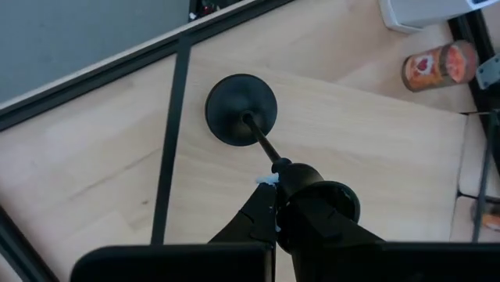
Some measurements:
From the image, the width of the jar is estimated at 7.0 cm.
